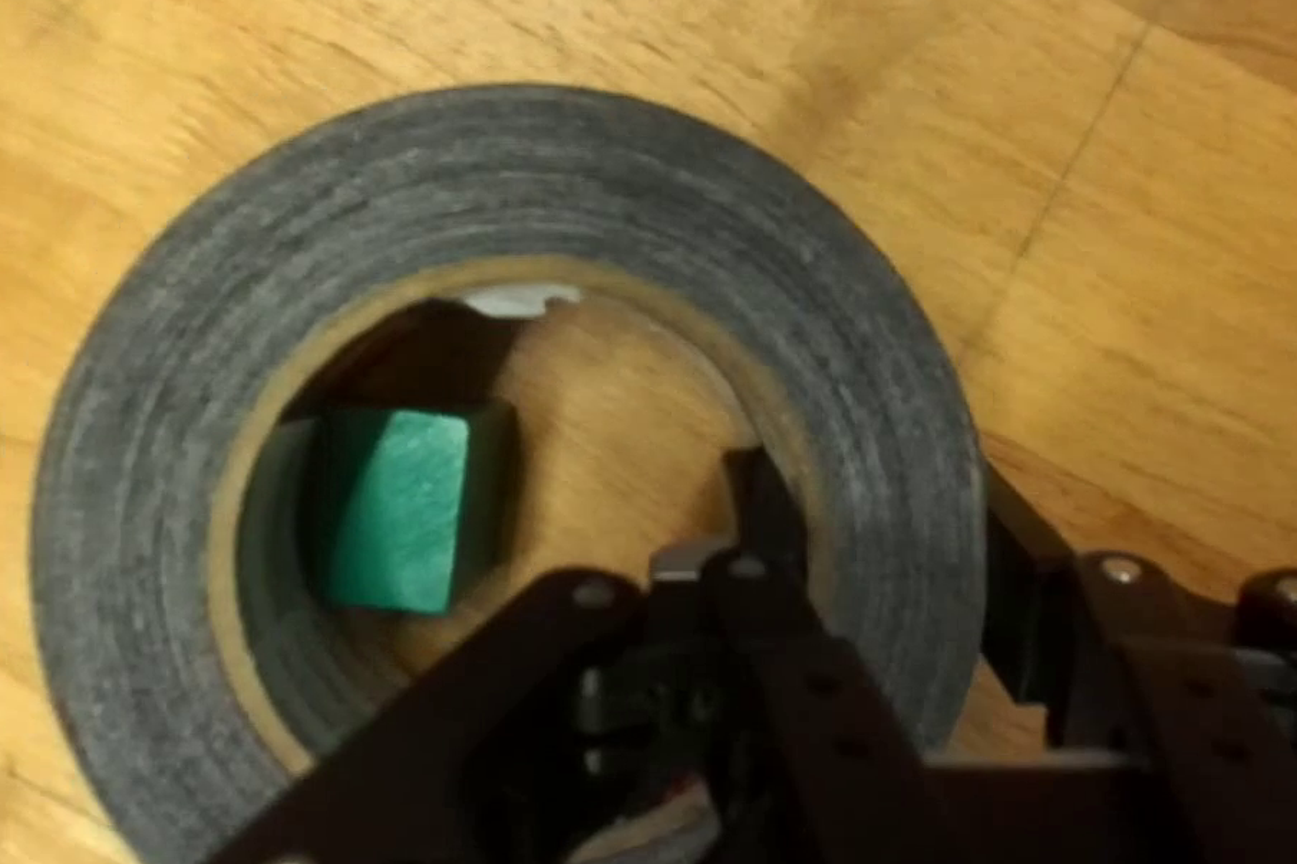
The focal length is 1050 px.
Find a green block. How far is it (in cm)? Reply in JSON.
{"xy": [406, 472], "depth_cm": 16.8}
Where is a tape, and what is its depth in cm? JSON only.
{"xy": [471, 193], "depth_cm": 14.4}
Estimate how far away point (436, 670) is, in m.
0.106
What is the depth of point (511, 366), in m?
0.193
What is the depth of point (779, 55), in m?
0.189
